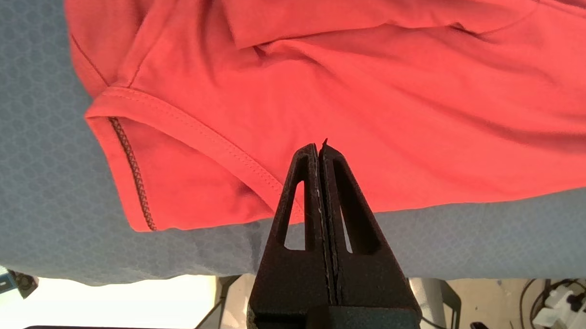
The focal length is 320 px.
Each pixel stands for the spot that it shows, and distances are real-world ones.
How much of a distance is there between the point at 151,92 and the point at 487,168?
0.22m

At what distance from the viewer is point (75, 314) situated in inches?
29.63

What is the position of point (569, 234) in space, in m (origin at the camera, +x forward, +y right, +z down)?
(0.275, 0.242, 0.062)

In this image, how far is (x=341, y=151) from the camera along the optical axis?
0.639 ft

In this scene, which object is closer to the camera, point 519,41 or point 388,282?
point 388,282

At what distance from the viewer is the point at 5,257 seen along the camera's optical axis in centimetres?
20.7

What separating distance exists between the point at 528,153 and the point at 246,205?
19.1cm

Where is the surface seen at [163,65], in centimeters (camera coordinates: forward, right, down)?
(16.0, -6.6, -5.0)

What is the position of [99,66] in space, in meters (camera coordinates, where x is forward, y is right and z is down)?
(0.158, -0.098, -0.050)

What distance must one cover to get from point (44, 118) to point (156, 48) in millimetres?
77

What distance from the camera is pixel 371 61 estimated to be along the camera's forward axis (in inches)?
7.12

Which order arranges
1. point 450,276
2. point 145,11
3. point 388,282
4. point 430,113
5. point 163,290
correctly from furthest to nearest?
point 163,290, point 450,276, point 430,113, point 145,11, point 388,282

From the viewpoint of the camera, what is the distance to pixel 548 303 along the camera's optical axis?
1025 mm

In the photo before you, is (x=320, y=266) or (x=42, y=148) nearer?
(x=320, y=266)

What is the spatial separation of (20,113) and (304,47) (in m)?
0.16

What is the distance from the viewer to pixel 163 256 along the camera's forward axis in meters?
0.22

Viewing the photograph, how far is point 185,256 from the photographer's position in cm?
22.1

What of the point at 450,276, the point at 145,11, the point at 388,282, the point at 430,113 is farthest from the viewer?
the point at 450,276

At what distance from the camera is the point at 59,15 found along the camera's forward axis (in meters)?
0.16

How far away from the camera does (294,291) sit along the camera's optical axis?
7.4cm

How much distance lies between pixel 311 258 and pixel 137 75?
13.1 cm

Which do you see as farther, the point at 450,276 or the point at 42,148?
the point at 450,276

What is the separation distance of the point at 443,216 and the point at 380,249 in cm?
18.3
